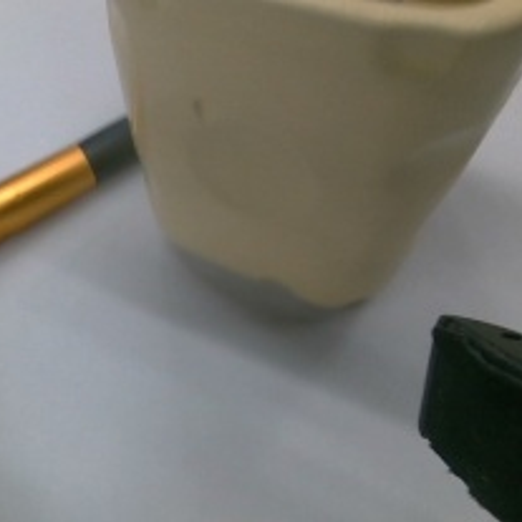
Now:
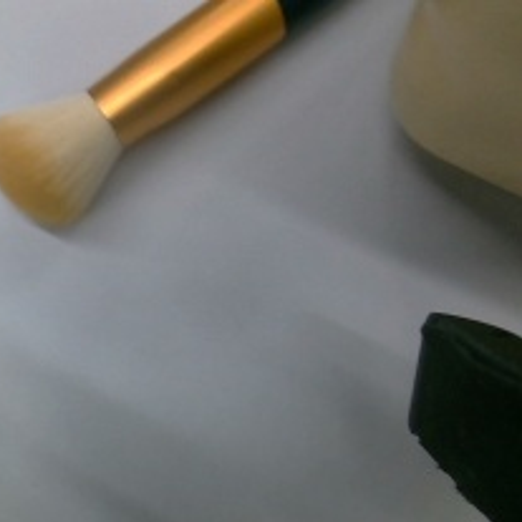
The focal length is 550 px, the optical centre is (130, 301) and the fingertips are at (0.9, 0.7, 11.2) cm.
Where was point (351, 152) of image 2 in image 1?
[139, 254]
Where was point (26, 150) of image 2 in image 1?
out of view
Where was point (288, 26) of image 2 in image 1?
[97, 177]
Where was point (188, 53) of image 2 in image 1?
[31, 183]
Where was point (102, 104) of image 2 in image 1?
out of view
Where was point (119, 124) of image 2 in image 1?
out of view
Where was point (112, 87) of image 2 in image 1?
out of view
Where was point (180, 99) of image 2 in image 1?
[26, 213]
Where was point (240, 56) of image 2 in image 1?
[65, 190]
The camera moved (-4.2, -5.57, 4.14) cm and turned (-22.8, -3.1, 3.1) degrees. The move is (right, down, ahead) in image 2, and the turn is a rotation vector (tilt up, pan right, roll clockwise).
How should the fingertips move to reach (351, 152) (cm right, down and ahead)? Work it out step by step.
Same point in image 1: (139, 254)
Lens distortion: small
With the camera's turn undone = (139, 254) rotated by (22.8, 3.1, -3.1) degrees = (163, 11)
Disparity in x = 163 - 351 = -188 px
Pixels from centre = 163 - 130 = 33 px
Depth = (focal length * move right - pixels from centre * move ahead) / disparity = (550 * (-4.2) - 33 * 4.14) / (-188) = (-2310 - 136.62) / (-188) = -2446.62 / (-188) = 13.0 cm
Right of the camera = (x - centre x) * depth / focal length = (351 - 130) * 13.0 / 550 = 5.2 cm
Down from the camera = (y - centre y) * depth / focal length = (152 - 301) * 13.0 / 550 = -3.5 cm
From the fingertips = (right, down, depth) - fingertips = (5.2, -3.5, 13.0) - (0.9, 0.7, 11.2) = (4.3, -4.2, 1.8) cm
Is that point where the fingertips would close? no
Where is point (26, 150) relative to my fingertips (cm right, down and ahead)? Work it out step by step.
Same point in image 1: out of view, so can't triangulate
Estimated depth ~ 12.1 cm
Right of the camera = (x - centre x) * depth / focal length = (26 - 130) * 12.1 / 550 = -2.3 cm
Down from the camera = (y - centre y) * depth / focal length = (150 - 301) * 12.1 / 550 = -3.3 cm
From the fingertips = (right, down, depth) - fingertips = (-2.3, -3.3, 12.1) - (0.9, 0.7, 11.2) = (-3.2, -4.0, 0.9) cm
Is that point where the fingertips would close? no
